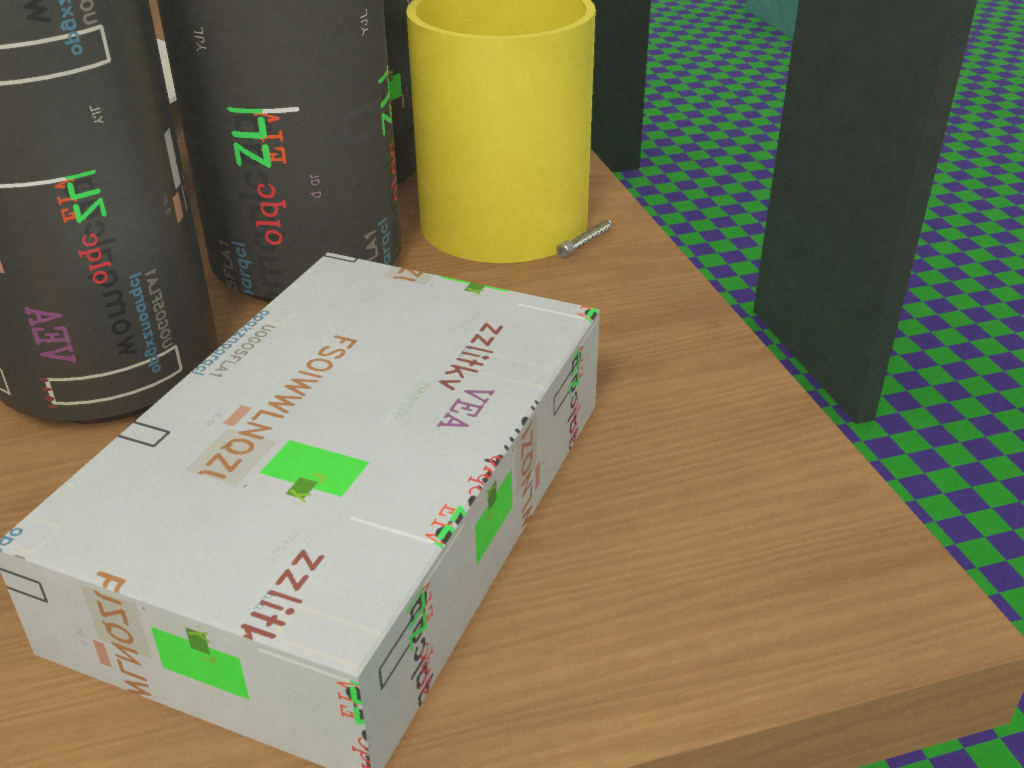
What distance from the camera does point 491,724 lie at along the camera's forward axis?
23.1 cm

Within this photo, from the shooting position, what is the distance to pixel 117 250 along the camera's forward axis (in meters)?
0.287

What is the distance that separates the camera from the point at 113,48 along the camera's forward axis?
0.265 m

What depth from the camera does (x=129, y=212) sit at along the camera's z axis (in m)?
0.285

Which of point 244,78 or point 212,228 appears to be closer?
point 244,78

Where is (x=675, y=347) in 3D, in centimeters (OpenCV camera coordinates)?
(5.4, -1.2, 35.0)

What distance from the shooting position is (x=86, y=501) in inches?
9.34

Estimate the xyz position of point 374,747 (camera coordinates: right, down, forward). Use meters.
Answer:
(-0.028, 0.073, 0.214)

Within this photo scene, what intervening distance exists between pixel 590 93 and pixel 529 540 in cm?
18.1

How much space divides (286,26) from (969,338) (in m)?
1.961

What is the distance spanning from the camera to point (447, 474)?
0.244 m

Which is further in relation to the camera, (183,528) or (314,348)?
(314,348)

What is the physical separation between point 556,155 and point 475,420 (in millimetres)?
150

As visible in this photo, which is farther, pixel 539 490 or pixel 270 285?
pixel 270 285

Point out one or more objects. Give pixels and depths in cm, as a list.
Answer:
- box [313, 507]: 23.5 cm

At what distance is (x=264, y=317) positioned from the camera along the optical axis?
0.981 ft

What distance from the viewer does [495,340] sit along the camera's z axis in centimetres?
28.9

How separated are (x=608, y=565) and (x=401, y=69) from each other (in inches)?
9.28
